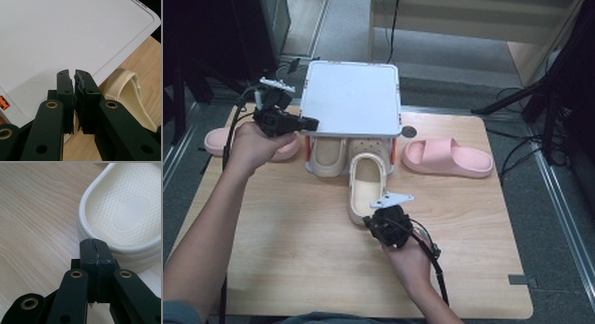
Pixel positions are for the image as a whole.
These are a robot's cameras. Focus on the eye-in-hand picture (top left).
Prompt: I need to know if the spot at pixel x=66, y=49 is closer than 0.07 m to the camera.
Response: no

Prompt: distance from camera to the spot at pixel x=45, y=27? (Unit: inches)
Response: Somewhere near 4.9 in.

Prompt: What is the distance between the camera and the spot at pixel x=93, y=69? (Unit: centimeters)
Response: 11.7 cm.

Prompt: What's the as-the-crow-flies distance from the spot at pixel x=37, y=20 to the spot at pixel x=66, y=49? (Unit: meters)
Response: Close to 0.042 m.

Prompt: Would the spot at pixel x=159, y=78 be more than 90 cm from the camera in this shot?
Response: no

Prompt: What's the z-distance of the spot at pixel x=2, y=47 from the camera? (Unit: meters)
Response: Looks like 0.096 m.

